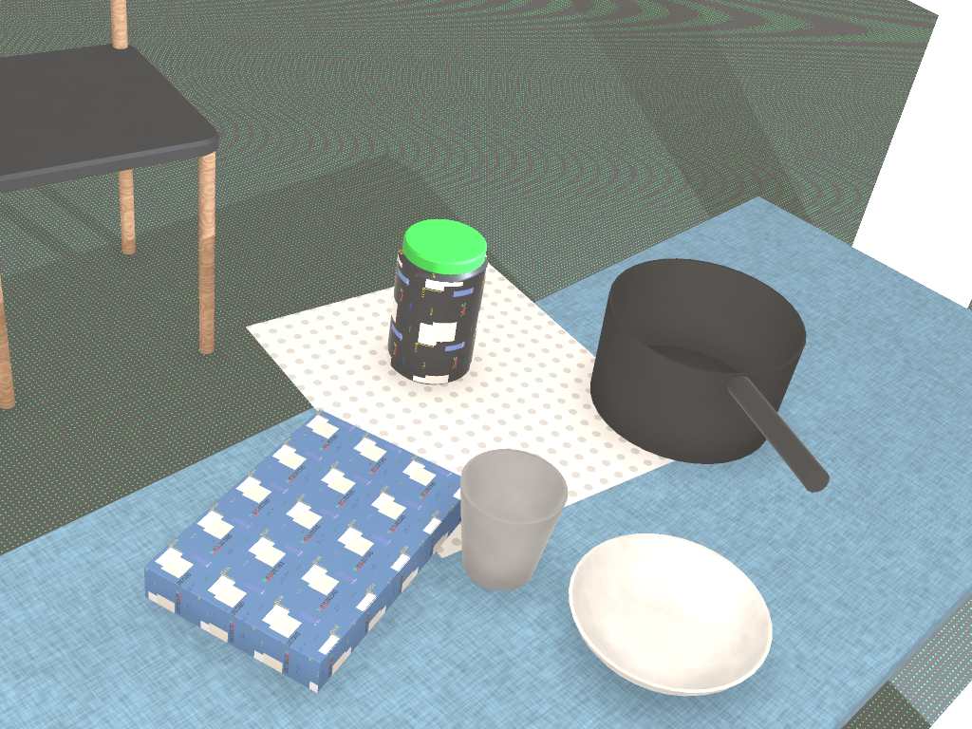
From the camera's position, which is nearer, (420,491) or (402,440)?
(420,491)

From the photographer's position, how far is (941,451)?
129.1cm

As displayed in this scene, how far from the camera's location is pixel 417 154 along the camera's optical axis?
3.120 meters

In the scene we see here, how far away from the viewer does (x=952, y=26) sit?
2126 mm

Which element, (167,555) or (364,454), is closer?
(167,555)

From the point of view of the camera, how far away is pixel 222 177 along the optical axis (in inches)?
114.01

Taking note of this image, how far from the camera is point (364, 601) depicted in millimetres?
969

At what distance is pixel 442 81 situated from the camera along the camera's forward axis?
11.445ft

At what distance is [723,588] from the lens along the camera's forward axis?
1.057 meters

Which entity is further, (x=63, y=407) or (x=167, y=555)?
(x=63, y=407)

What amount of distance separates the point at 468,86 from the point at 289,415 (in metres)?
1.544

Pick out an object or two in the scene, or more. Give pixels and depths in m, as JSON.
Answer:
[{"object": "bowl", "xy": [669, 614], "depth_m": 1.049}, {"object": "jar", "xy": [437, 301], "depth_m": 1.188}]

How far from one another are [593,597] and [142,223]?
192.3 centimetres

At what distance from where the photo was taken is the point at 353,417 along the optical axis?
1.201 meters

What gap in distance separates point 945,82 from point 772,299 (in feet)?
3.654

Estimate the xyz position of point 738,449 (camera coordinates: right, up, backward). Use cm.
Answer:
(25.2, -8.5, -122.1)

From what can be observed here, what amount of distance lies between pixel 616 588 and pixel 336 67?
266.8cm

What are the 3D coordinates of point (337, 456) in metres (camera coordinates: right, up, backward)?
(-0.133, -0.082, -1.099)
